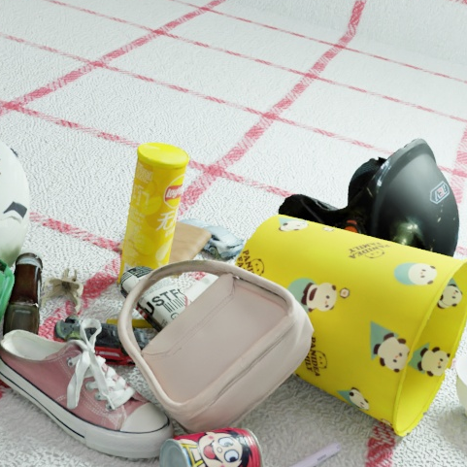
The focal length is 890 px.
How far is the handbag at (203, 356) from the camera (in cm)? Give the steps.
Edge pixels: (152, 395), (286, 288)
Physical size parallel to the image plane: about 20.2 cm
Size in the image = sqrt((286 - 152)^2 + (395 - 288)^2) = 171 px
Depth = focal length * physical size / size in the image = 890 * 20.2 / 171 = 105.1 cm
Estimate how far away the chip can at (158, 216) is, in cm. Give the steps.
Edge pixels: (165, 143), (144, 267)
Physical size parallel to the image plane: about 17.4 cm
Size in the image = sqrt((165 - 144)^2 + (267 - 143)^2) = 126 px
Depth = focal length * physical size / size in the image = 890 * 17.4 / 126 = 122.9 cm
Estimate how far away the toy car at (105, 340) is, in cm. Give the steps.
Edge pixels: (54, 330), (155, 335)
Physical size parallel to the image plane: about 12.8 cm
Size in the image = sqrt((155 - 54)^2 + (335 - 330)^2) = 101 px
Depth = focal length * physical size / size in the image = 890 * 12.8 / 101 = 112.8 cm
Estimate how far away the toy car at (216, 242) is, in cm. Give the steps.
Edge pixels: (181, 220), (237, 256)
Physical size parallel to the image plane: about 10.8 cm
Size in the image = sqrt((237 - 181)^2 + (256 - 220)^2) = 67 px
Depth = focal length * physical size / size in the image = 890 * 10.8 / 67 = 143.5 cm
